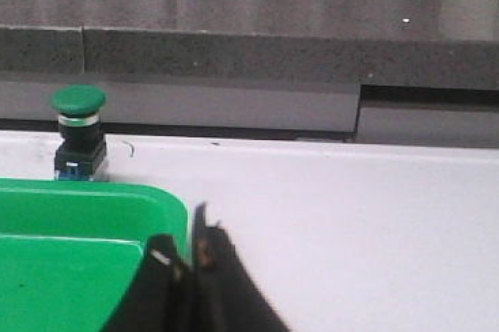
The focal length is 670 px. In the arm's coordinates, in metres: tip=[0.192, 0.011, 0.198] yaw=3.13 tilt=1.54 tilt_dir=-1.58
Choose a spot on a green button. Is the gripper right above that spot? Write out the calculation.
Green button: at (78, 129)
Going straight down, the gripper lands: below the image
Offset right in the image ≈ -0.077 m
Offset up in the image ≈ 0.312 m
Image right, in the arm's axes = (cos(yaw), sin(yaw)) = (cos(3.13), sin(3.13)) = (-1.000, 0.012)
Image up, in the arm's axes = (-sin(yaw), cos(yaw)) = (-0.012, -1.000)
Move = offset right × image right + offset up × image up = -0.077 × (-1.000, 0.012) + 0.312 × (-0.012, -1.000) = (0.073, -0.313) m
Target = tip + move = (0.192, 0.011) + (0.073, -0.313) = (0.265, -0.302) m
Length of the move = √(0.073² + (-0.313)²) = 0.321 m
Lined up (within 0.02 m)? 0.321 ≥ 0.02, so no
